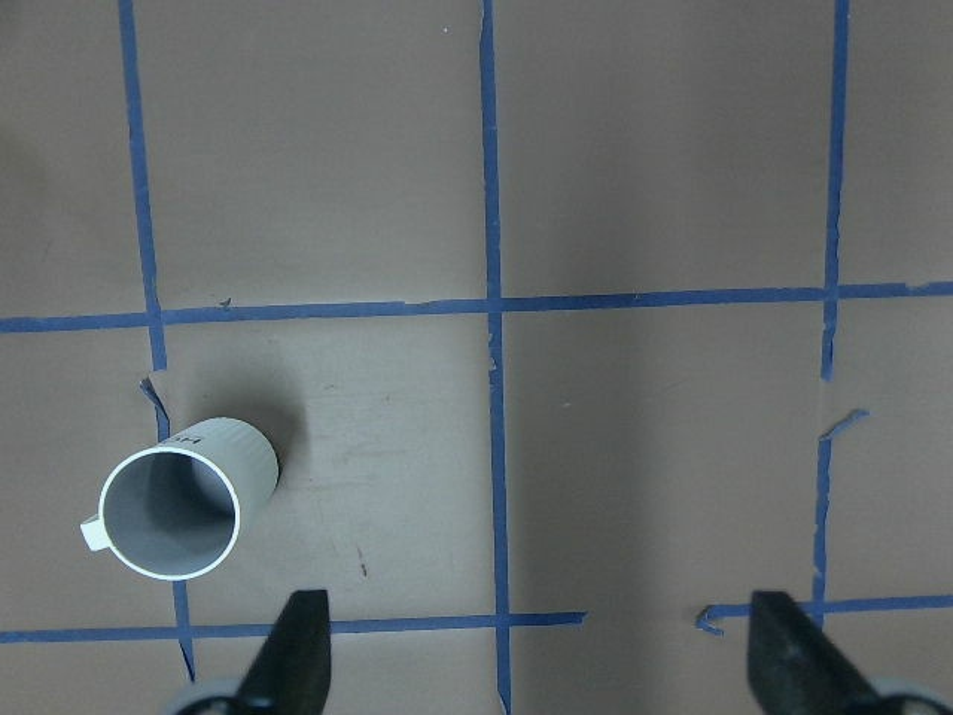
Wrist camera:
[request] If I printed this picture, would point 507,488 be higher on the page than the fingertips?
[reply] Yes.
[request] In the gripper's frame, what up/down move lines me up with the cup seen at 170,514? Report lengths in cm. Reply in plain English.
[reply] The TCP, moving up or down in the end effector's frame to center on the cup seen at 170,514, needs to go 8.1cm down.
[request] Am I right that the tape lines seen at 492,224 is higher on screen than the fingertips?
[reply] Yes.
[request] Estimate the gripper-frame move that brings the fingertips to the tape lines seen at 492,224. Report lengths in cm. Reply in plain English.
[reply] 0.7cm to the left, 11.5cm up and 33.1cm forward to reach the tape lines seen at 492,224.
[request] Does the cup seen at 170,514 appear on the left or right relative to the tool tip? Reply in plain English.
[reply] Looks like left.
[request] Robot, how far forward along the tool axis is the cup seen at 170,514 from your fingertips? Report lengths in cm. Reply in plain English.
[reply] That'd be 29.8cm.
